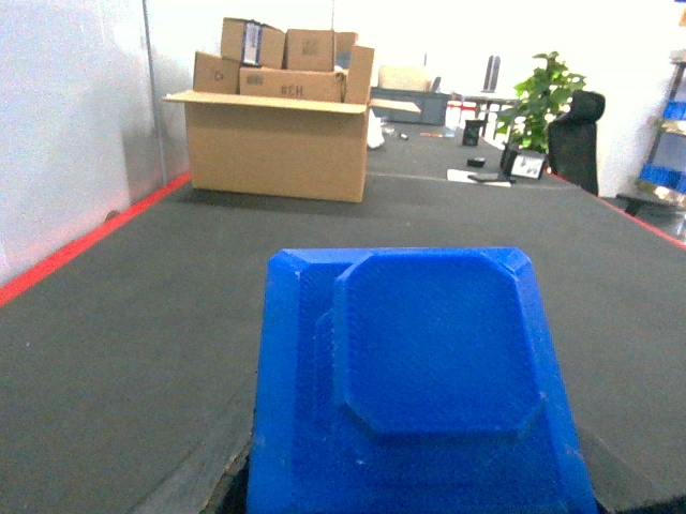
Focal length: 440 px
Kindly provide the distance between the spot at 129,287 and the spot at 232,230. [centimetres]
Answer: 28.6
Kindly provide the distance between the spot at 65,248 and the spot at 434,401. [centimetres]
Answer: 91.7
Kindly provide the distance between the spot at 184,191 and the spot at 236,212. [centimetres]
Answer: 23.7
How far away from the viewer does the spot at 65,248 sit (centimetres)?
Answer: 79.8
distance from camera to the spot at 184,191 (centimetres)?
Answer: 116.8
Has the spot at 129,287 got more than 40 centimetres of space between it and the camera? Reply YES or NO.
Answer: YES
